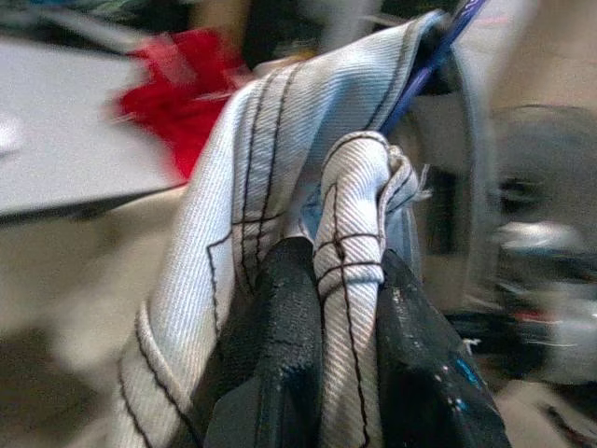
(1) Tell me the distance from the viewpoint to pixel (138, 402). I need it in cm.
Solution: Roughly 7.2 centimetres.
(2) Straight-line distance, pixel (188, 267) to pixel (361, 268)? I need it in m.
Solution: Straight line: 0.037 metres.
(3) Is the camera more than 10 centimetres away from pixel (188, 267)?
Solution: no
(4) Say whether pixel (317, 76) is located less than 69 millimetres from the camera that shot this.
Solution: no
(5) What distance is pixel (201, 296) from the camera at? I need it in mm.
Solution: Approximately 80 millimetres.
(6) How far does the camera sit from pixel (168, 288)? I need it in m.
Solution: That's 0.078 metres.
